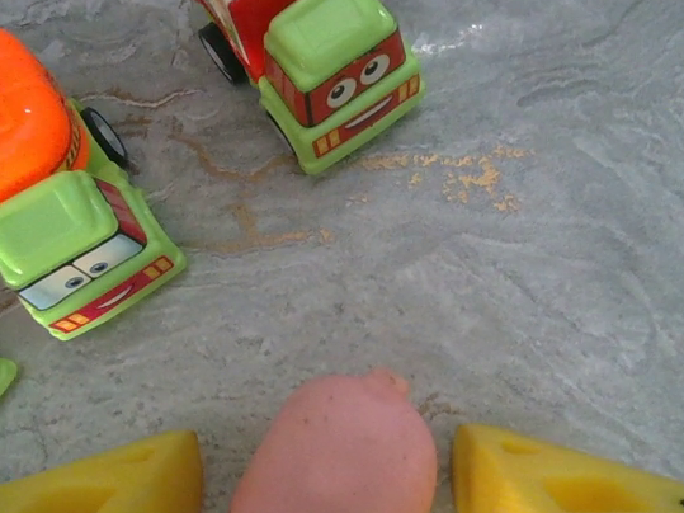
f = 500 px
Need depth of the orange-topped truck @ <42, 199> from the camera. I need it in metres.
Somewhere near 0.076 m.
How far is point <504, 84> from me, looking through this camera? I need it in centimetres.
Its depth is about 10.8 cm.
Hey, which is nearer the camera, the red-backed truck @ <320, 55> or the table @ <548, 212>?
That's the red-backed truck.
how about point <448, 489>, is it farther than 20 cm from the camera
Nope.
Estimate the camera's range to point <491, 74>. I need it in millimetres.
Approximately 108 mm.
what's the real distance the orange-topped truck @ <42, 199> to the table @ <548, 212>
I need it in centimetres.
9.4 cm or so.
